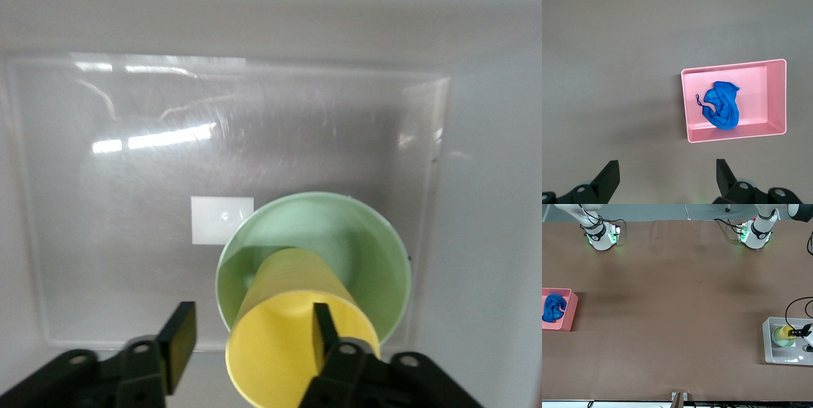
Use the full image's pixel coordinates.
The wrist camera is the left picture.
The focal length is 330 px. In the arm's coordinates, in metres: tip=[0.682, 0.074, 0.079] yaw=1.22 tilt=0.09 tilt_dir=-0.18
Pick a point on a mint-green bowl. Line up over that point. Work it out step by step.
Mint-green bowl: at (360, 246)
Spot straight below the gripper: (257, 274)
Offset right in the image ≈ 0.075 m
Offset up in the image ≈ 0.018 m
Image right, in the arm's axes = (cos(yaw), sin(yaw)) = (cos(1.22), sin(1.22)) = (0.344, 0.939)
Image up, in the arm's axes = (-sin(yaw), cos(yaw)) = (-0.939, 0.344)
Move = offset right × image right + offset up × image up = 0.075 × (0.344, 0.939) + 0.018 × (-0.939, 0.344) = (0.009, 0.077) m
Target = tip + move = (0.682, 0.074) + (0.009, 0.077) = (0.691, 0.151) m
Length of the move = √(0.009² + 0.077²) = 0.078 m
Lined up to begin with (within 0.02 m)? 0.078 ≥ 0.02, so no
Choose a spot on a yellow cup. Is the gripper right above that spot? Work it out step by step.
Yellow cup: at (284, 361)
Spot straight below the gripper: (257, 274)
Offset right in the image ≈ 0.017 m
Offset up in the image ≈ -0.038 m
Image right, in the arm's axes = (cos(yaw), sin(yaw)) = (cos(1.22), sin(1.22)) = (0.344, 0.939)
Image up, in the arm's axes = (-sin(yaw), cos(yaw)) = (-0.939, 0.344)
Move = offset right × image right + offset up × image up = 0.017 × (0.344, 0.939) + (-0.038) × (-0.939, 0.344) = (0.042, 0.003) m
Target = tip + move = (0.682, 0.074) + (0.042, 0.003) = (0.724, 0.077) m
Length of the move = √(0.042² + 0.003²) = 0.042 m
Lined up (within 0.02 m)? 0.042 ≥ 0.02, so no
